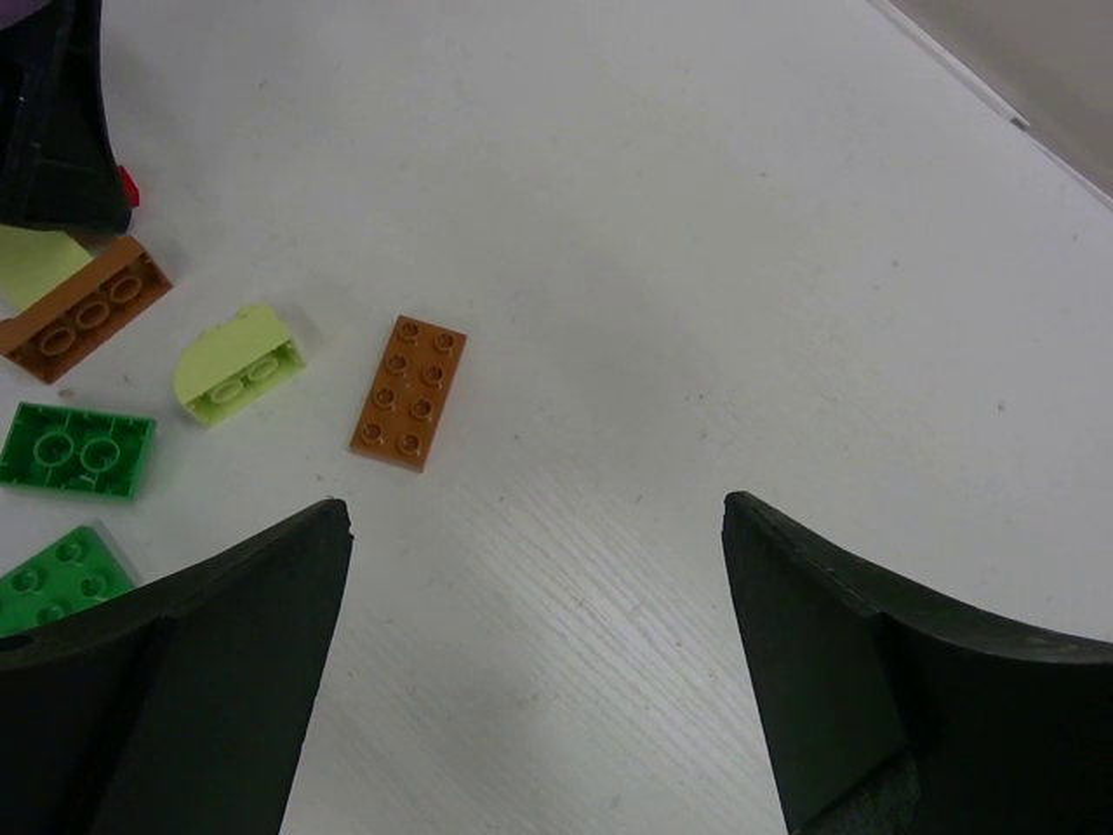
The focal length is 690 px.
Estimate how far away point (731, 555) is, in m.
0.143
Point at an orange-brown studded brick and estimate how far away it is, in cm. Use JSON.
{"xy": [404, 407], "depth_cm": 29.0}
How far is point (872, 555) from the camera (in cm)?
31.6
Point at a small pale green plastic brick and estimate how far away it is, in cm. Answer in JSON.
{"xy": [246, 357], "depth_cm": 26.2}
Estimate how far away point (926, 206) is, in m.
0.387
